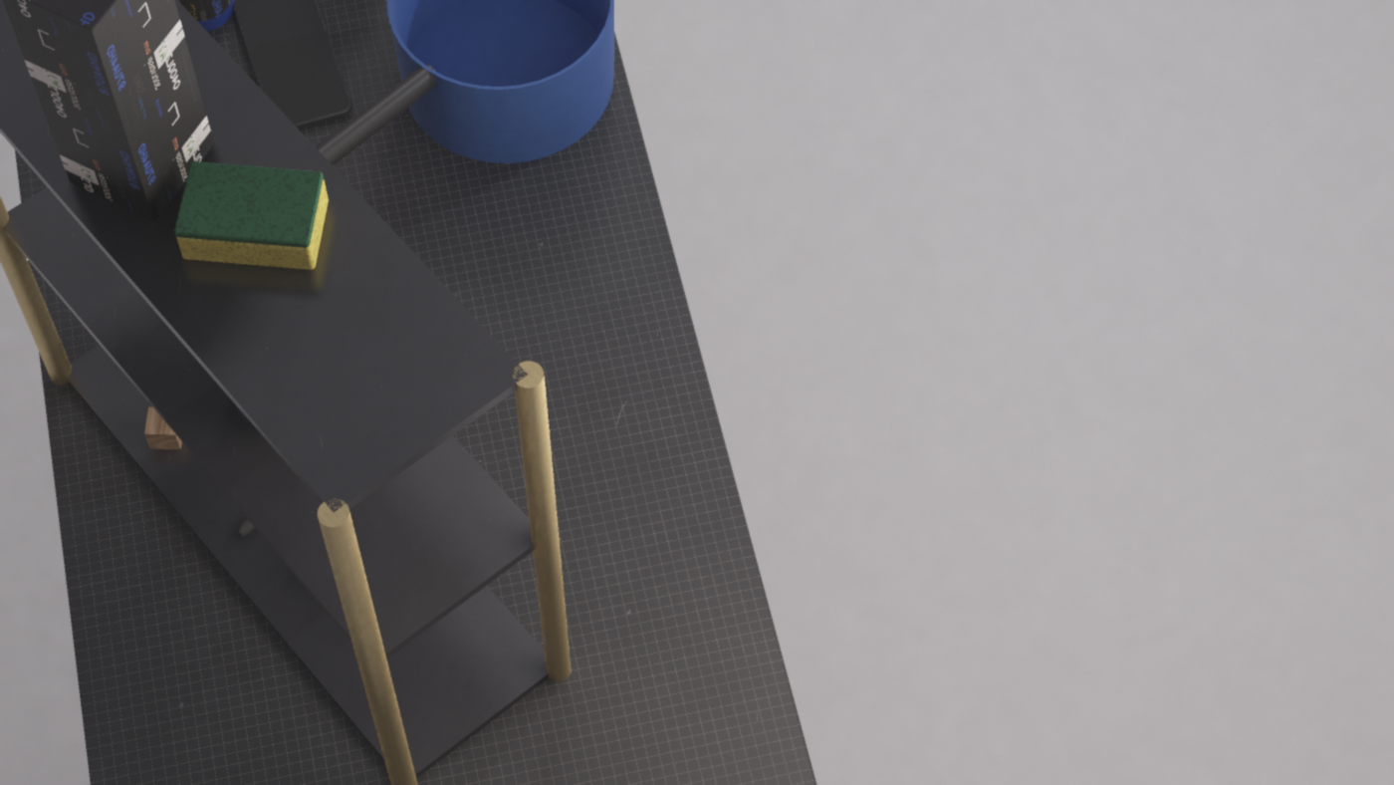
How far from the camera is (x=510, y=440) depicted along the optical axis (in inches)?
84.03

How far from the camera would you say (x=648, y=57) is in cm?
335.9

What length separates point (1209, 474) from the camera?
120.28 inches

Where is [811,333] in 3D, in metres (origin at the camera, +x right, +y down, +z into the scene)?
(0.142, -0.074, 3.150)

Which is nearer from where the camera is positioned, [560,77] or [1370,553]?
[560,77]

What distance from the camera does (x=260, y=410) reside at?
5.259ft

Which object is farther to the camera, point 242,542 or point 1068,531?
point 1068,531

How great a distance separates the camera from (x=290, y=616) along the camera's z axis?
204.3cm

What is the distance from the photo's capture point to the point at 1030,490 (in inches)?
119.79

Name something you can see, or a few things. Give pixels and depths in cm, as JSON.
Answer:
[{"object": "sponge", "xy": [252, 215], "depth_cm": 163.7}]

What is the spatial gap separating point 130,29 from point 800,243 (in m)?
1.747

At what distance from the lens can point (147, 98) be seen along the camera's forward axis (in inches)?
62.64

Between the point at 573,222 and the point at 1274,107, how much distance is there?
140.7 centimetres

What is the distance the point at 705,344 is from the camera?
3.141 m

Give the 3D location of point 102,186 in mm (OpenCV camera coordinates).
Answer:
(-393, -136, 1667)

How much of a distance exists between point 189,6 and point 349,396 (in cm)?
82.7

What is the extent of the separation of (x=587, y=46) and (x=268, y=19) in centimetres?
29.8

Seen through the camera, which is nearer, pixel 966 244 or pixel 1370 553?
pixel 1370 553
